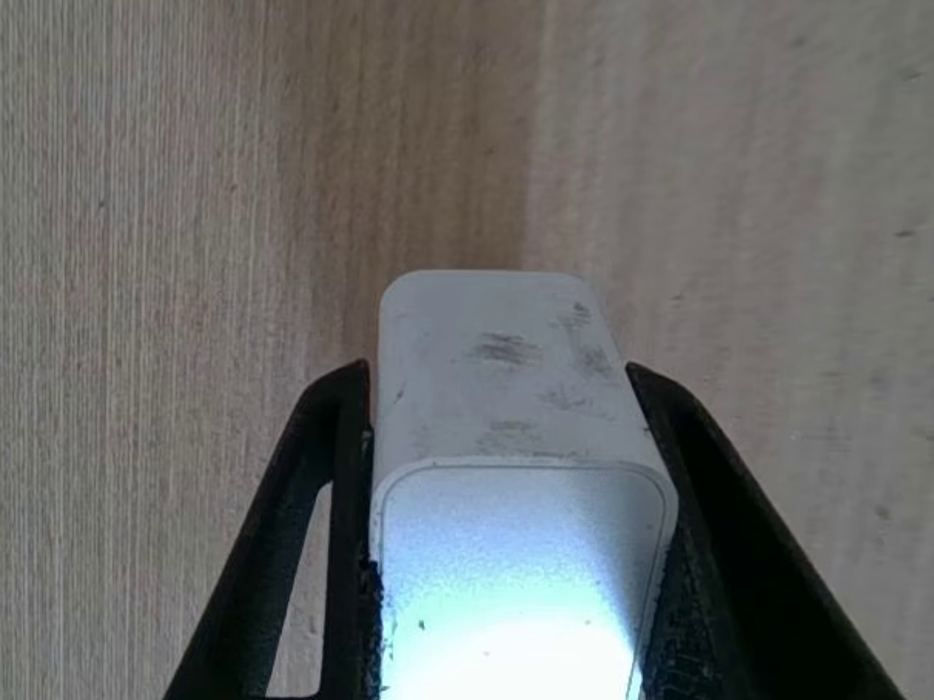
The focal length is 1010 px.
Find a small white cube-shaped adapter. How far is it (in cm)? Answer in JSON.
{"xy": [521, 526], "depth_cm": 9.8}
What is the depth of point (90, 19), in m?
0.152
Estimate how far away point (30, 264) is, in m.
0.159
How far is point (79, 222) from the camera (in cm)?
15.8
